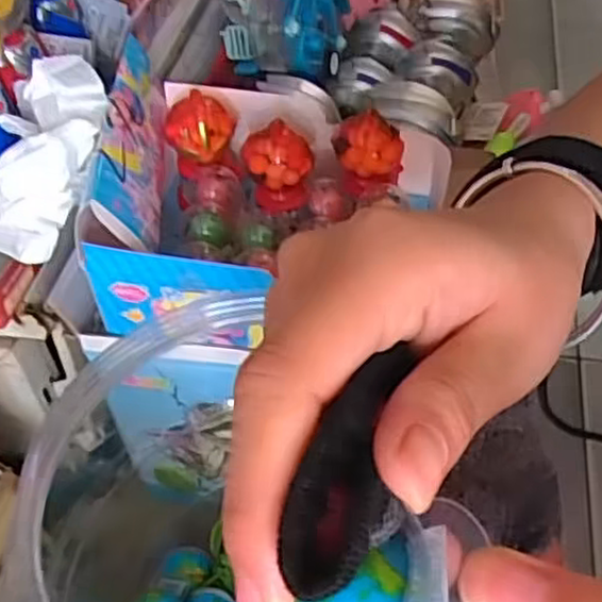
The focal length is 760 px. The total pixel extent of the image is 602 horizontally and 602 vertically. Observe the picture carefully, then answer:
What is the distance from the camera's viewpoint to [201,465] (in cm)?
55.6

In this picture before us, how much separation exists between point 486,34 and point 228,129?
0.35 m

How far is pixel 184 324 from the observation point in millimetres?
433

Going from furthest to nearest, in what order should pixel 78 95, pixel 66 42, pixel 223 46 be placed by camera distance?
pixel 223 46, pixel 66 42, pixel 78 95

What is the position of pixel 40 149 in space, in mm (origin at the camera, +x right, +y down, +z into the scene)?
(-136, -80, 413)

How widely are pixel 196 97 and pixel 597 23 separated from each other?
0.83 metres

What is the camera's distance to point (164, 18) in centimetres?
63.3

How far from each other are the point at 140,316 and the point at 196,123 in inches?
4.76

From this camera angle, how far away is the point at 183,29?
642 mm

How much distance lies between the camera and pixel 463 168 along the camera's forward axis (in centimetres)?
55.9

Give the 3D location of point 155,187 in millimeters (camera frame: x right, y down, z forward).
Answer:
(-82, -64, 438)

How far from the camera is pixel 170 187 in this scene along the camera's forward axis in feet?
1.66

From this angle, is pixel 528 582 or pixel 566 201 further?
pixel 566 201

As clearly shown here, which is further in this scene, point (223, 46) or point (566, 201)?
point (223, 46)

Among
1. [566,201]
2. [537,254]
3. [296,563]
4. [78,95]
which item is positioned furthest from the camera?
[78,95]

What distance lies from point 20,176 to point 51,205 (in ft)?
0.07

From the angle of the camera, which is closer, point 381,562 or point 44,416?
point 381,562

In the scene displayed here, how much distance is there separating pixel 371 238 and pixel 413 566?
2.41 inches

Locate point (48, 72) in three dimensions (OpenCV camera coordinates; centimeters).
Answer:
(-14.1, -12.8, 43.6)

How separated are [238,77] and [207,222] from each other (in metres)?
0.26

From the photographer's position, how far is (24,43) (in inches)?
18.64

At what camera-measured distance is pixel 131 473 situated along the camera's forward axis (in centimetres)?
60.5

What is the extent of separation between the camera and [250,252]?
425 millimetres
